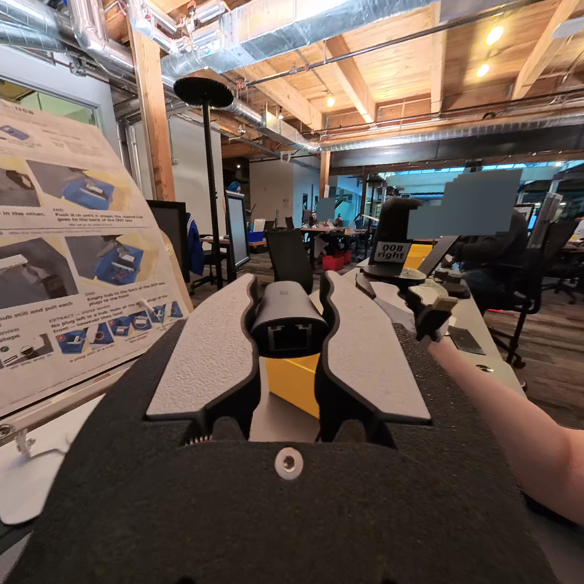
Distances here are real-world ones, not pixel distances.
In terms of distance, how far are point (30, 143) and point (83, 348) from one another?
12.01 inches

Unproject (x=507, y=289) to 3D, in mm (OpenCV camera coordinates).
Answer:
(1571, -21, 1786)

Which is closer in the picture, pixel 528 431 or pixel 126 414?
pixel 126 414

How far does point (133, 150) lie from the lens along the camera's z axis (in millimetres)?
3966

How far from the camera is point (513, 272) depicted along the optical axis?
171.9cm

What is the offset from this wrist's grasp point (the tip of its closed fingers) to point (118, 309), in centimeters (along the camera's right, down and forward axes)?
(-25.8, 3.5, 22.2)

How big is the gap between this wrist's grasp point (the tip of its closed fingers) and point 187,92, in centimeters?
222.0

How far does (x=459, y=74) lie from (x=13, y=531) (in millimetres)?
6391

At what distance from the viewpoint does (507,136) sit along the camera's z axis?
15.944 feet

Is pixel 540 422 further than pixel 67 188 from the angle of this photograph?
No

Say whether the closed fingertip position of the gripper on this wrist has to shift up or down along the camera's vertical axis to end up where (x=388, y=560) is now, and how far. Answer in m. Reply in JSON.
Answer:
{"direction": "down", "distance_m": 0.051}

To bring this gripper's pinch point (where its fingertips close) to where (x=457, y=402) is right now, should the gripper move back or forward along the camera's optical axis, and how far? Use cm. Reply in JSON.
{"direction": "back", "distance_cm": 7.8}

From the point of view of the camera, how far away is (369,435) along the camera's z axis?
0.213ft

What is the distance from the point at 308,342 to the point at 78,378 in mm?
356

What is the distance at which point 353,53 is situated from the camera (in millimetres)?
2788

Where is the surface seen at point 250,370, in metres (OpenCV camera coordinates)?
(-0.012, 0.023, 0.073)

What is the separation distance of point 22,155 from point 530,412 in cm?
75.4

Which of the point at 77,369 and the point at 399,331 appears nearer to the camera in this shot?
the point at 399,331

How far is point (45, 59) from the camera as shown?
2.66 m

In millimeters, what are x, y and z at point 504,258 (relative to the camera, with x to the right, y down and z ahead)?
(1519, -243, 1754)

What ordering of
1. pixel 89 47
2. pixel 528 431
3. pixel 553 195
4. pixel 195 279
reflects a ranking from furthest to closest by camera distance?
pixel 195 279
pixel 89 47
pixel 553 195
pixel 528 431

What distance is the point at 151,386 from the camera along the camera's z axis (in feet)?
0.22

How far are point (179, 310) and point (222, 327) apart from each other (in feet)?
1.31

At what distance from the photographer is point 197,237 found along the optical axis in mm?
3125

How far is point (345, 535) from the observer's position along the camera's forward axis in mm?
41

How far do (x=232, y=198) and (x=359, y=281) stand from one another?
87.5cm

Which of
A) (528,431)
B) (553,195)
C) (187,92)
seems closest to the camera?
(528,431)
